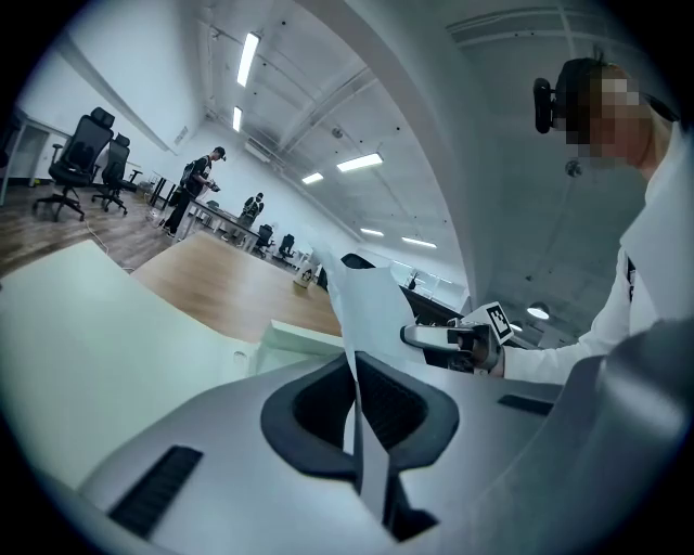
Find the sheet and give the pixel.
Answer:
(369,314)

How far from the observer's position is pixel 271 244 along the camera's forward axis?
17.970 feet

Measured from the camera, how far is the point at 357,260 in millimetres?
1205

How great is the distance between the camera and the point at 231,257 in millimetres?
588

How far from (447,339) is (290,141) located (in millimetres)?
5850

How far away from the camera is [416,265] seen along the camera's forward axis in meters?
5.82

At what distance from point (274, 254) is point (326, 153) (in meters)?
3.80

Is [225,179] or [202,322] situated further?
[225,179]

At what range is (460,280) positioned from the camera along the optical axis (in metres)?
5.05

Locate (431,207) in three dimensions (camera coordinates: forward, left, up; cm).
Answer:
(411.2, -229.8, 189.6)

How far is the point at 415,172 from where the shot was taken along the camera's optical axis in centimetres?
329.8

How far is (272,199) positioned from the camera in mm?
5265

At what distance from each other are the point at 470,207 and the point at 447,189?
0.44 metres

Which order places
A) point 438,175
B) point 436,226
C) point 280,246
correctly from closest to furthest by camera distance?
1. point 438,175
2. point 436,226
3. point 280,246

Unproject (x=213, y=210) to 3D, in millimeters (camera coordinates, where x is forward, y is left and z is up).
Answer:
(1936, 2013, 960)

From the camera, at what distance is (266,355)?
8.78 inches

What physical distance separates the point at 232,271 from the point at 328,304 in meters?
0.47

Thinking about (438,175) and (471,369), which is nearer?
(471,369)
